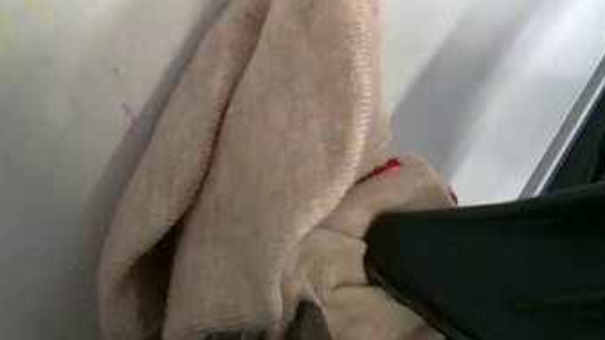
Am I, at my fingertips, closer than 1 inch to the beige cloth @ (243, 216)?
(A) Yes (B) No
B

